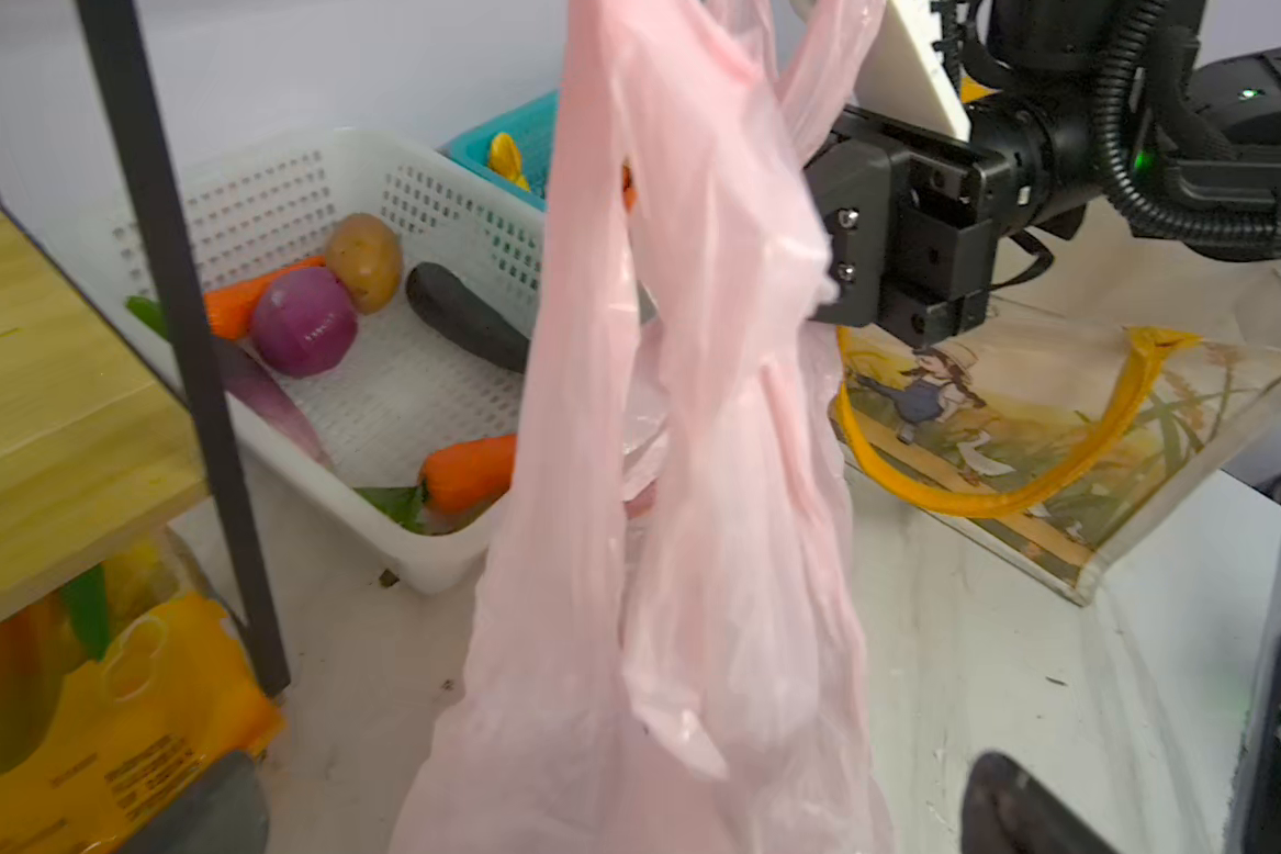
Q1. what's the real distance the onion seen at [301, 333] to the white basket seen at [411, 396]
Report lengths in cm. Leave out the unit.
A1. 8.5

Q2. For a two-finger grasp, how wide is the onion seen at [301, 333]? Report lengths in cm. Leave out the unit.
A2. 7.0

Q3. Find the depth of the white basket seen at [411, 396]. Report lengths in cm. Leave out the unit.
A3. 54.0

